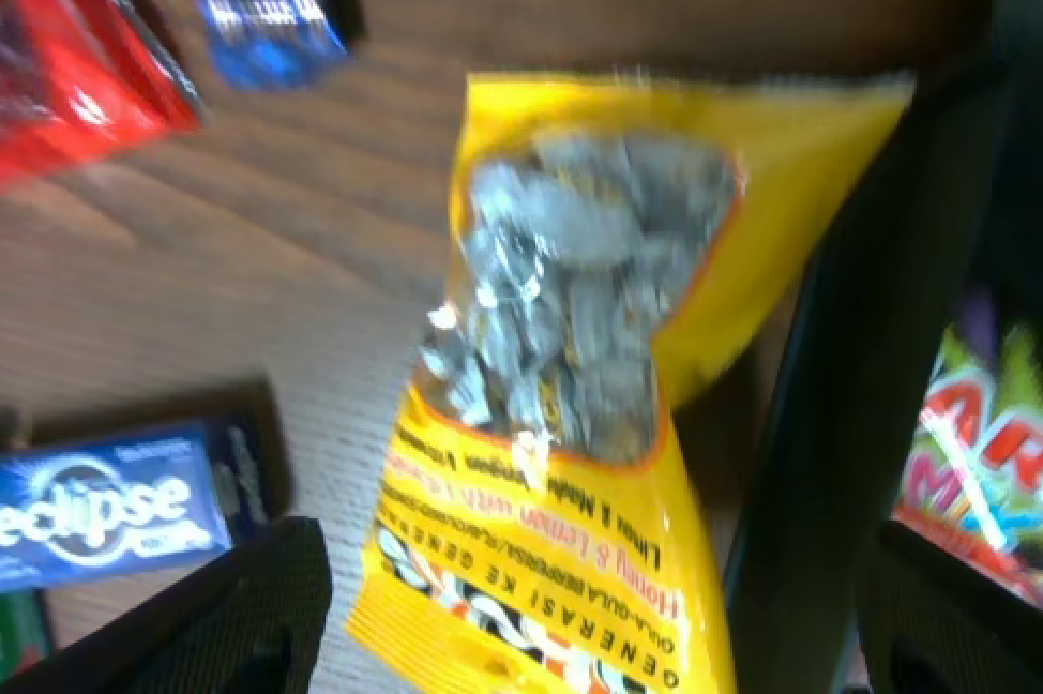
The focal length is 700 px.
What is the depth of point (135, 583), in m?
0.21
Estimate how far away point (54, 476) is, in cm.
18.7
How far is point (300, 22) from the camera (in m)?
0.18
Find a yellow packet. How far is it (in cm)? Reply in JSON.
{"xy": [650, 191], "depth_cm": 13.0}
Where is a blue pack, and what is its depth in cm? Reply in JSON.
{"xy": [135, 502], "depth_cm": 18.4}
